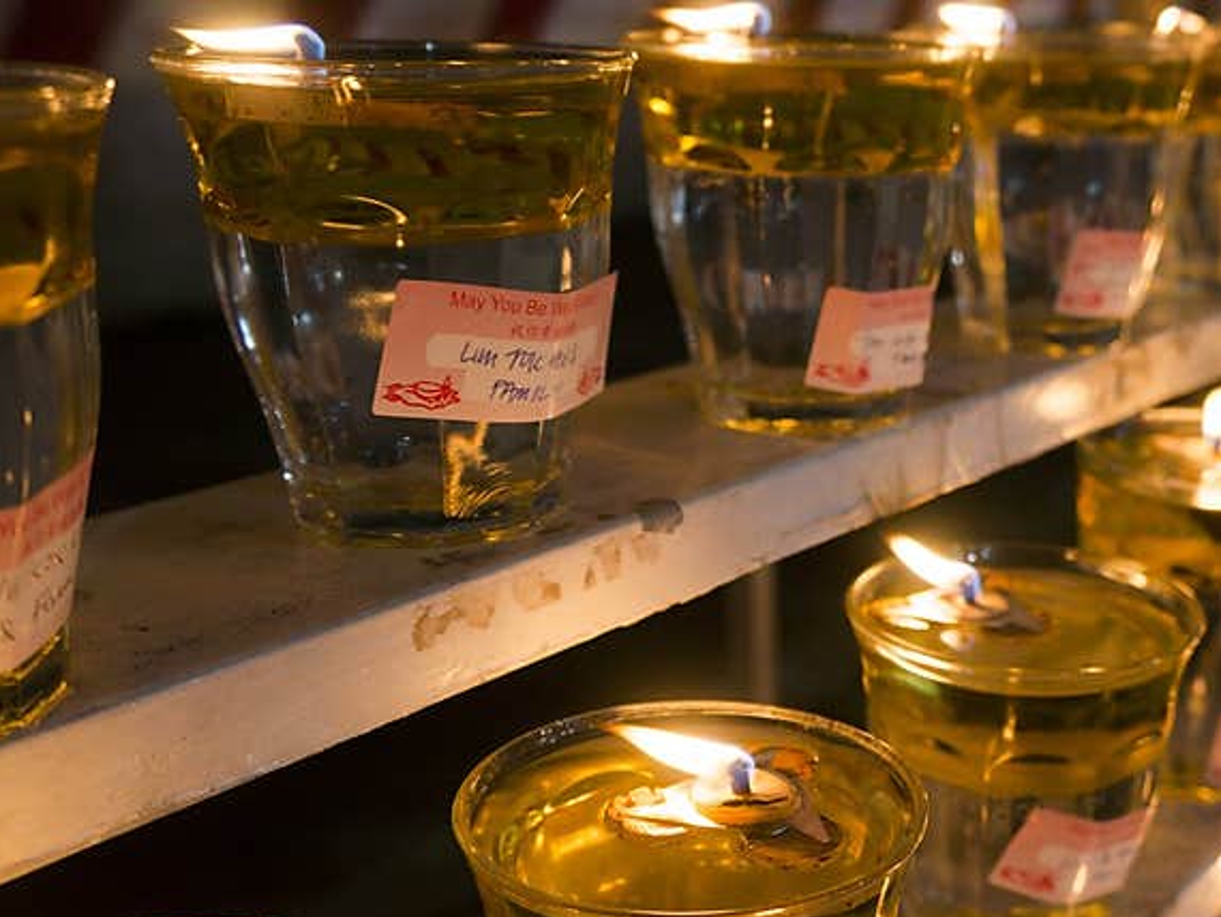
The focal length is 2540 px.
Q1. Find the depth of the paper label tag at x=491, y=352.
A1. 40.4 cm or so.

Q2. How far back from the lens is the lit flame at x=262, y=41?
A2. The lit flame at x=262, y=41 sits about 39.7 cm away.

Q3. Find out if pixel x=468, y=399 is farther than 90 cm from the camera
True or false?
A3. false

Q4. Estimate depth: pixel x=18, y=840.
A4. Roughly 36.0 cm from the viewpoint.

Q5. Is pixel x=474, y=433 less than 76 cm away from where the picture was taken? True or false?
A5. true

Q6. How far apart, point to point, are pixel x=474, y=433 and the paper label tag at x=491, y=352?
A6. About 1.7 cm apart.

